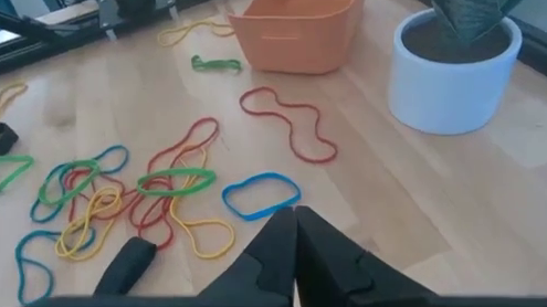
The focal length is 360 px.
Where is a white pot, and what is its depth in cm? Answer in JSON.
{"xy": [444, 95], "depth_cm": 30.0}
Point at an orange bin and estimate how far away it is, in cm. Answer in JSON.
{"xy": [295, 27], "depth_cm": 36.4}
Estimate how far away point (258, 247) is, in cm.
7.6
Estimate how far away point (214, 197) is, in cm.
33.0
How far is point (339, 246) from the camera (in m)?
0.077
